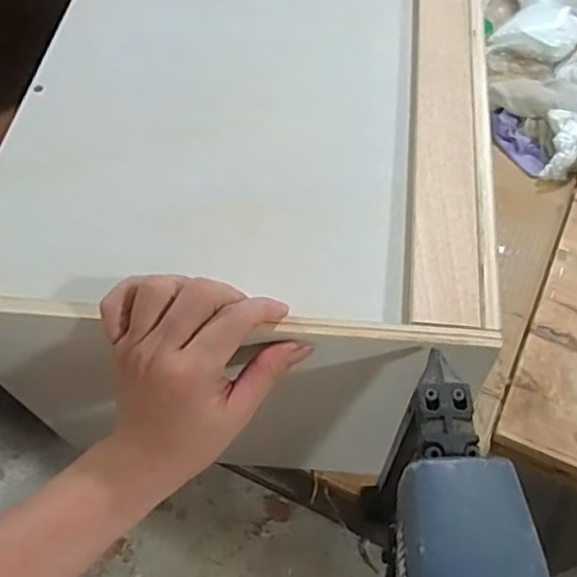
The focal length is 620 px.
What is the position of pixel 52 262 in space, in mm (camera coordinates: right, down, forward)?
(-152, -16, 427)

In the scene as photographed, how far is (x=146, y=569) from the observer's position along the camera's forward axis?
129.1 cm

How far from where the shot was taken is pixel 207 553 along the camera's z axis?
1305 millimetres

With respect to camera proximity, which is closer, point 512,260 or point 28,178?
point 28,178

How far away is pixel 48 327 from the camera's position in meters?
0.463

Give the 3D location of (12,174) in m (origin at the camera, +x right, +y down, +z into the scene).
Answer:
(-0.184, -0.076, 0.447)

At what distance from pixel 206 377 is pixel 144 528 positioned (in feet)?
3.738

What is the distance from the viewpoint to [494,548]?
25.7 cm

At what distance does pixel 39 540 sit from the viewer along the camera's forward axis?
13.23 inches

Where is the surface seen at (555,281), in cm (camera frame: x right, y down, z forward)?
(30.5, -0.8, 67.5)

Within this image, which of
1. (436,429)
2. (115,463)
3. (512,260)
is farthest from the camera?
(512,260)

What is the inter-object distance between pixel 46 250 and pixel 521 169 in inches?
23.01

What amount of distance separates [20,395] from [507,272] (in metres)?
0.509

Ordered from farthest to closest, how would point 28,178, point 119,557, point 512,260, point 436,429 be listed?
1. point 119,557
2. point 512,260
3. point 28,178
4. point 436,429

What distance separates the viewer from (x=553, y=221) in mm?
724

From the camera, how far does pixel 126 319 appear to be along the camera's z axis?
0.348m

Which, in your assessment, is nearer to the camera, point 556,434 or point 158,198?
point 158,198

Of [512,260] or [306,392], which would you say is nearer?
[306,392]

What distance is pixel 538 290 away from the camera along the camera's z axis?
0.672 metres

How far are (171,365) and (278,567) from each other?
3.614 ft

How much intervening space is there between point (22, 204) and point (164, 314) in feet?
0.549

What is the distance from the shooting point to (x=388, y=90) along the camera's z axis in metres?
0.475

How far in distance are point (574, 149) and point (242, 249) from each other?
49.4cm
